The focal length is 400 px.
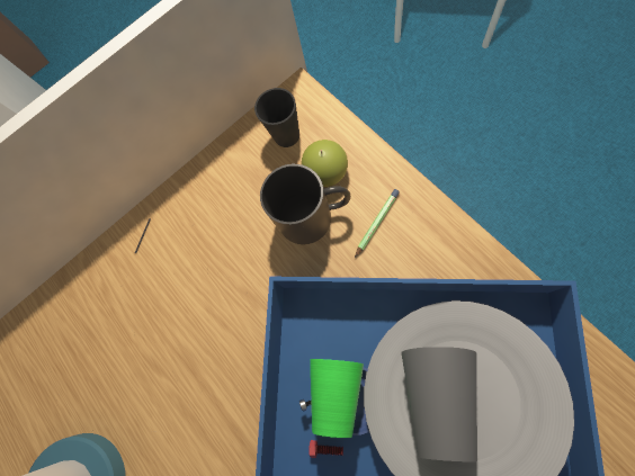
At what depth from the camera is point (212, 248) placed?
2.210 feet

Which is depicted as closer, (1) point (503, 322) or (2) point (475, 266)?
(1) point (503, 322)

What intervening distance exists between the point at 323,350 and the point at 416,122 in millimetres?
1321

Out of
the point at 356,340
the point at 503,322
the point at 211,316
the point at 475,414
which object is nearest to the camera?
the point at 475,414

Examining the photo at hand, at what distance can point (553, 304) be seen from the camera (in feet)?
1.863

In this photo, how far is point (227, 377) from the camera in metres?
0.615

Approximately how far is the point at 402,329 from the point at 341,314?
0.308 ft

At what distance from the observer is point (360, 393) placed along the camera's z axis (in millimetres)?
579

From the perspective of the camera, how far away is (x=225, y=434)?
0.594 metres

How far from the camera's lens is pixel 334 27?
6.103ft

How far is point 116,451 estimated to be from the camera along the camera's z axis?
1.969 feet

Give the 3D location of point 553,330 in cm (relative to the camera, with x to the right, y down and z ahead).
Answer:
(32.9, 12.9, 56.9)

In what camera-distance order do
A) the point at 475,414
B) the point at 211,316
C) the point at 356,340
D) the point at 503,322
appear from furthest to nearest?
1. the point at 211,316
2. the point at 356,340
3. the point at 503,322
4. the point at 475,414

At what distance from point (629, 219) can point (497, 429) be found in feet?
4.548

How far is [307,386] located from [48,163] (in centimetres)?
47.0

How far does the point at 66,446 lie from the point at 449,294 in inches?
23.48

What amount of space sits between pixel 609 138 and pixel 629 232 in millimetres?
376

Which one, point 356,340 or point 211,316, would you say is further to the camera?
point 211,316

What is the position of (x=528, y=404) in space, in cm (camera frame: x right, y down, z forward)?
(24.2, 19.1, 47.0)

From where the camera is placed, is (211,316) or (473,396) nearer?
(473,396)

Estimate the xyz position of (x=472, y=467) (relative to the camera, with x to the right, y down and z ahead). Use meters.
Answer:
(0.175, 0.260, 0.465)

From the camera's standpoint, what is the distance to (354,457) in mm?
562

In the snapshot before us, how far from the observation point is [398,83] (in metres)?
1.738
